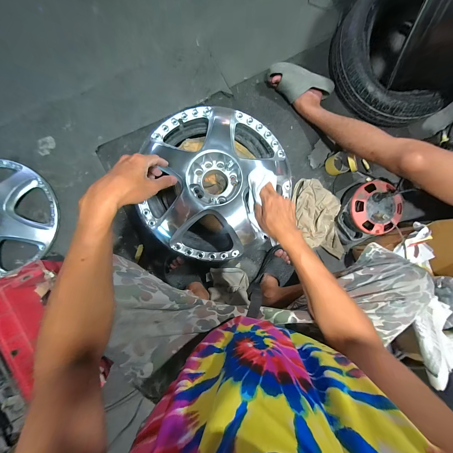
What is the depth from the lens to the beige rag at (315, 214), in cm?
77.9
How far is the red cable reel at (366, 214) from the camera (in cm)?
75.6
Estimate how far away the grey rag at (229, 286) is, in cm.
71.9
